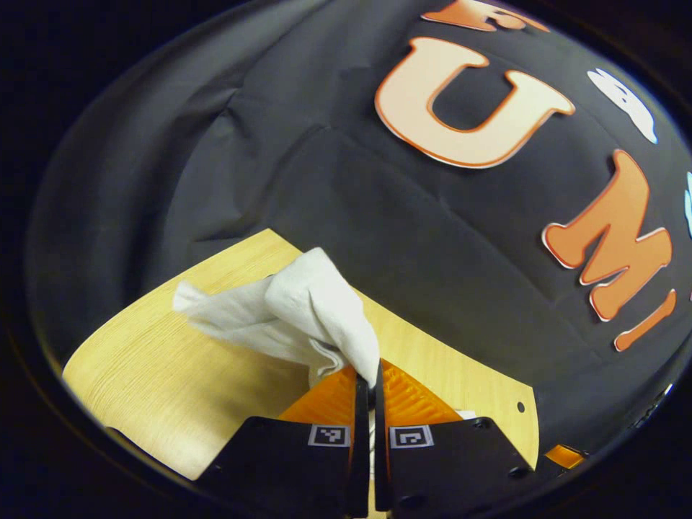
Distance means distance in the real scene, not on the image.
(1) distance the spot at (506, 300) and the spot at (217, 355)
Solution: Roughly 56.4 cm
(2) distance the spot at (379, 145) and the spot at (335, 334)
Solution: Roughly 37.4 cm
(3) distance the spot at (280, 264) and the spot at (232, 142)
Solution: Roughly 34.0 cm
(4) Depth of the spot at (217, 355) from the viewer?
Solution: Roughly 28.8 cm
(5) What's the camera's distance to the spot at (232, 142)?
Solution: Roughly 38.6 cm
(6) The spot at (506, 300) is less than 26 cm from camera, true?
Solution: No
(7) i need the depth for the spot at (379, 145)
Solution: Roughly 36.3 cm
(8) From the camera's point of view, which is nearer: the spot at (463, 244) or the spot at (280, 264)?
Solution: The spot at (463, 244)
